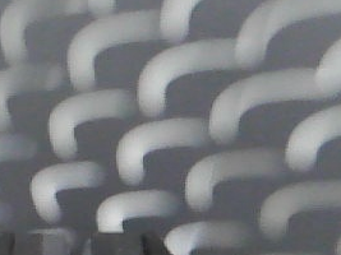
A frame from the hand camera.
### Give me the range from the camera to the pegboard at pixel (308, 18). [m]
0.146 metres

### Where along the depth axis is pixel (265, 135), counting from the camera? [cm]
15.3 centimetres

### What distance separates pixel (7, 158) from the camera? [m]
0.166 metres

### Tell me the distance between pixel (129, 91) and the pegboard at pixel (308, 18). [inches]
1.7 inches

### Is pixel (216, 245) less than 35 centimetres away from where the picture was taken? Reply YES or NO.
YES

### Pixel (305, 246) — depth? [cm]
15.9 centimetres

